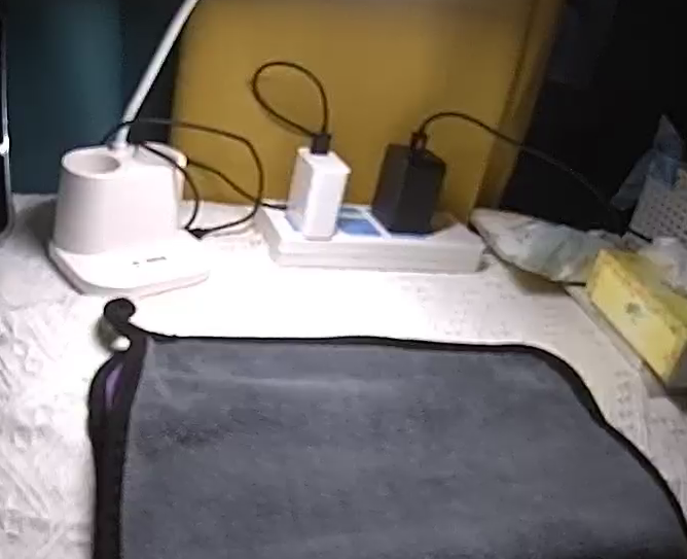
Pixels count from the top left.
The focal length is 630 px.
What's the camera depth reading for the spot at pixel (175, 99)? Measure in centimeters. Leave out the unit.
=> 48.4
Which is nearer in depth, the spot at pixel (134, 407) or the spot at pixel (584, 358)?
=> spot at pixel (134, 407)
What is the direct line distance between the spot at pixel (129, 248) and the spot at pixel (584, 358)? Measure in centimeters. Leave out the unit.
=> 35.0
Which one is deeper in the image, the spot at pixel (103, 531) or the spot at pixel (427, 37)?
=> spot at pixel (427, 37)
